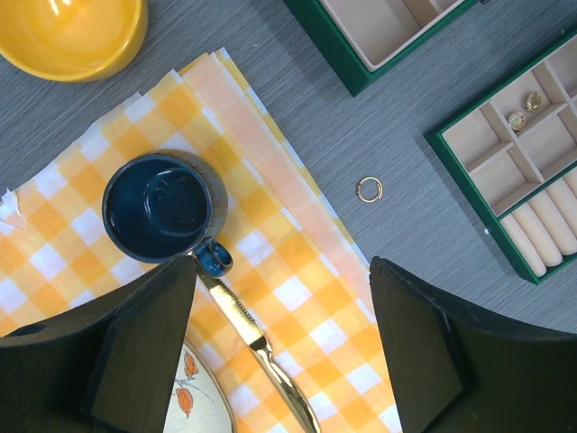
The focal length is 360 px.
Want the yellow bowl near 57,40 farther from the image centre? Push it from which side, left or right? right
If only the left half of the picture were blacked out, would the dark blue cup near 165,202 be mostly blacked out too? yes
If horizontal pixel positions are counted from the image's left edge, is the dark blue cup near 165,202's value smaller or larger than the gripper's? smaller
